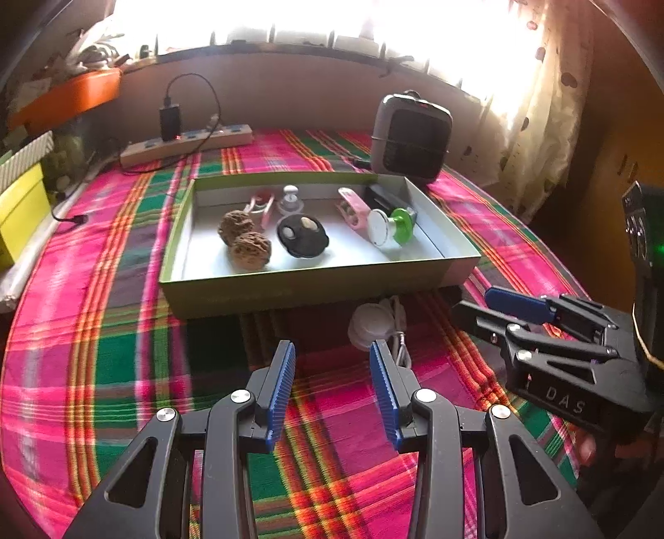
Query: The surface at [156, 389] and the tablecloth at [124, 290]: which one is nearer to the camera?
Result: The surface at [156, 389].
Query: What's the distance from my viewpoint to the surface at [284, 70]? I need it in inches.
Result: Roughly 16.7 in.
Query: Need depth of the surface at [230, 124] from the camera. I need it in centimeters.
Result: Roughly 47.2 cm.
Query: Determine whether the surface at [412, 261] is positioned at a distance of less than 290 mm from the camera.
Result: Yes.
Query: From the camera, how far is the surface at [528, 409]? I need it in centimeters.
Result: Roughly 13.3 cm.
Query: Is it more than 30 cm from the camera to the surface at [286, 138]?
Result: Yes.
